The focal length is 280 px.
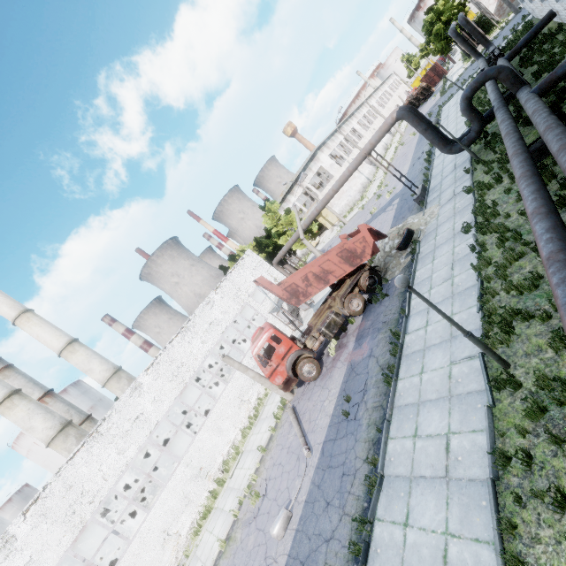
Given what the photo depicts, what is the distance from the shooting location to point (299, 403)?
15.1m

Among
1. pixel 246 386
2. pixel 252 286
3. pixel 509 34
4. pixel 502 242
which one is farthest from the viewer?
pixel 509 34

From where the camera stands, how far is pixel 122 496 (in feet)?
50.1

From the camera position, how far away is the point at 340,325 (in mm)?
15102

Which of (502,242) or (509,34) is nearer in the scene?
(502,242)

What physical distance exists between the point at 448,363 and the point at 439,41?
172 feet

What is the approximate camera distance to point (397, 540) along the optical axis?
6.26m

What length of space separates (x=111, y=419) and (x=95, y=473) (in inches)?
103

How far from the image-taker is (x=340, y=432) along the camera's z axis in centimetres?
1048

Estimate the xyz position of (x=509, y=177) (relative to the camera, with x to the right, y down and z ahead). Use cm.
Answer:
(930, -433, 1160)

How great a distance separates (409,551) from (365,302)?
10.8 m

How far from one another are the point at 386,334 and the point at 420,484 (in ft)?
20.2

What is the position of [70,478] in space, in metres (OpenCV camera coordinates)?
(-11.01, 10.14, 14.65)

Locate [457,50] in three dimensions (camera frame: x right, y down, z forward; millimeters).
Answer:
(39539, -52551, 64062)

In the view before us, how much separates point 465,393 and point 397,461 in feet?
8.40

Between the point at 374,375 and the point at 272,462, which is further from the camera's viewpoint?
the point at 272,462

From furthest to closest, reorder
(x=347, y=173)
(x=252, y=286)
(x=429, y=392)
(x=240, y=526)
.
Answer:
1. (x=252, y=286)
2. (x=347, y=173)
3. (x=240, y=526)
4. (x=429, y=392)

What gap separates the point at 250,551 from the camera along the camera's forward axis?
34.2ft

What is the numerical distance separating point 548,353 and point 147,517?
1948 centimetres

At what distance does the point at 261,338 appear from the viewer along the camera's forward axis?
14.7 m

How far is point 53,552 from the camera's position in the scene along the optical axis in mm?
13250

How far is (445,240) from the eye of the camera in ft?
42.9

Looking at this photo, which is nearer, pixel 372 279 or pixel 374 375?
pixel 374 375
